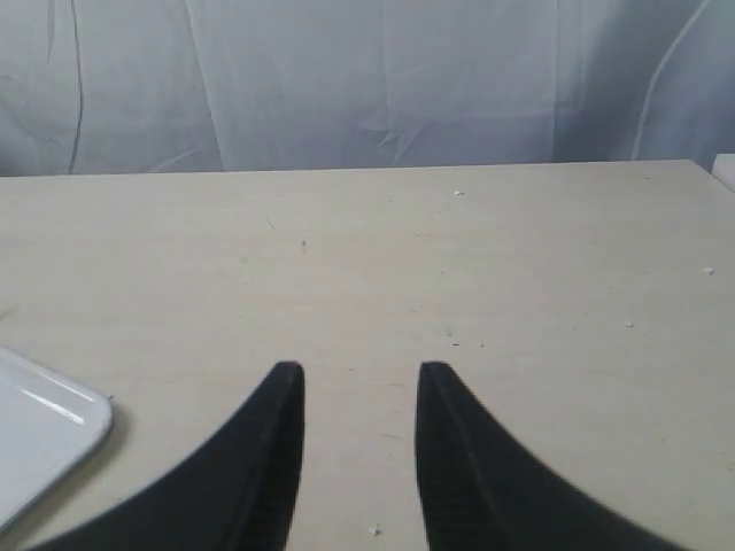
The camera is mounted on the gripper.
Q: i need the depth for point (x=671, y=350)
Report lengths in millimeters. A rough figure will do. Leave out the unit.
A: 389
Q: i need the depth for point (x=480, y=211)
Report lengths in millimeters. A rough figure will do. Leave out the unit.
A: 571
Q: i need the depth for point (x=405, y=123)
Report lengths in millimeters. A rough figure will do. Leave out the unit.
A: 725
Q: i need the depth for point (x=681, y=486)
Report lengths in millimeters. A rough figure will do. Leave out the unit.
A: 301
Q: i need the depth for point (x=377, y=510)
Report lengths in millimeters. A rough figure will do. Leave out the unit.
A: 296
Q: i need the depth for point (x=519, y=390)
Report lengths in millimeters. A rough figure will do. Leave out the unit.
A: 363
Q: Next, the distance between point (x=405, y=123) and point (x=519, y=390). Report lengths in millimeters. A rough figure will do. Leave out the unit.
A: 445
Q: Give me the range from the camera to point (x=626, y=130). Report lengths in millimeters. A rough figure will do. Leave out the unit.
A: 709
